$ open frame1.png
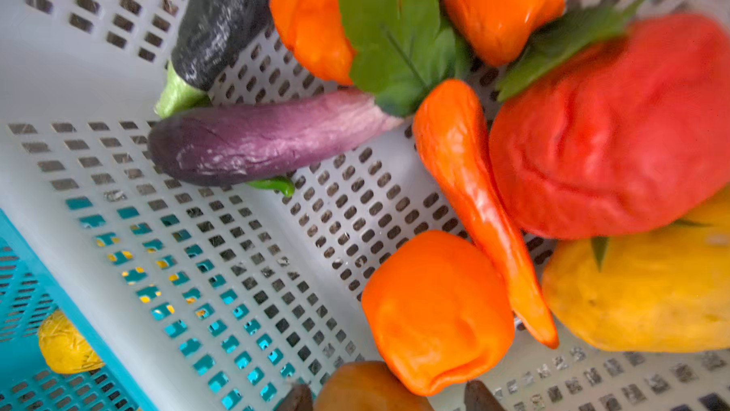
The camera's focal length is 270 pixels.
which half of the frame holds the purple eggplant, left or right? left
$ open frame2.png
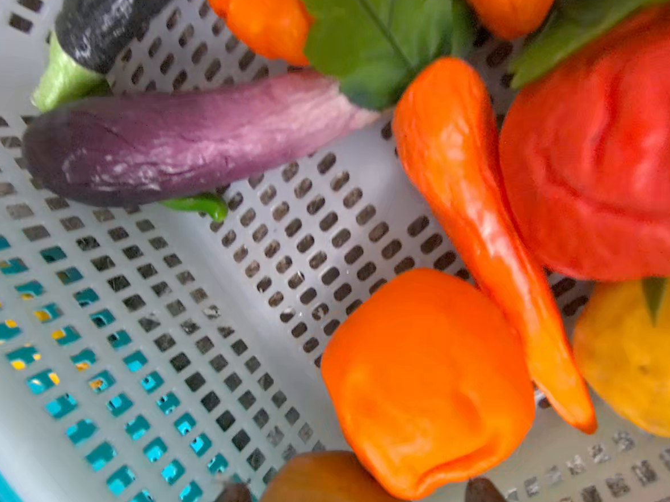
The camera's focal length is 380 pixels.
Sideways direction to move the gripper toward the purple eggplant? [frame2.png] left
